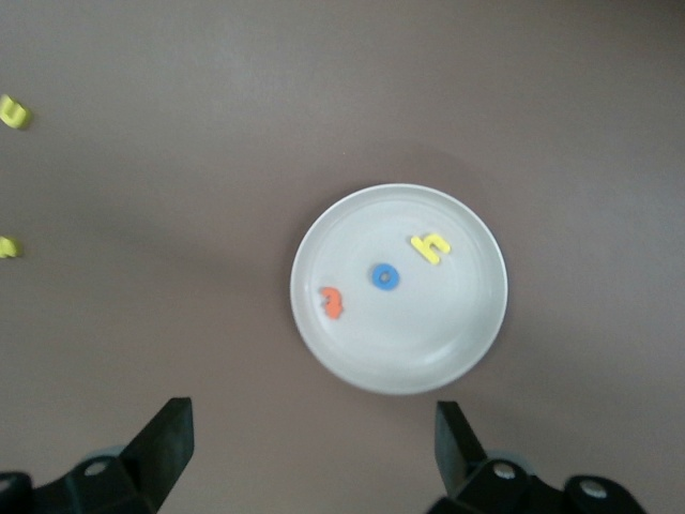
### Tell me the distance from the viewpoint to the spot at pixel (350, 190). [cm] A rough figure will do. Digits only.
40

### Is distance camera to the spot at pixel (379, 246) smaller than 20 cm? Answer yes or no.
No

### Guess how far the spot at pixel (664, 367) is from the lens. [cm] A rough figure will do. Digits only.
39

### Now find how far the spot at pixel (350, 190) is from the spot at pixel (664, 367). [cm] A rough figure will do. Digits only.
34

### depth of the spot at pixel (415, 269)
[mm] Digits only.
395

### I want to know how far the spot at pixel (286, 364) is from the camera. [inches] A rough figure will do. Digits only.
17

